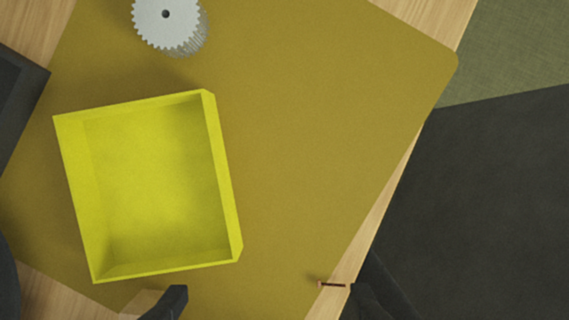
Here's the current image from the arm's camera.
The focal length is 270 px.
Which is at less depth: the tray at (150, 186) or pixel (508, 133)?
the tray at (150, 186)
Which is at less depth: the gear at (173, 29) or pixel (285, 206)?
the gear at (173, 29)
Which is at less depth: pixel (490, 121) or the bolt at (329, 284)?
the bolt at (329, 284)
Check: pixel (225, 82) nearer than 10 centimetres to camera?
nope
What's the z-distance of pixel (450, 42) from the camera, in centimetres? Write numbers in words.
twenty-one centimetres
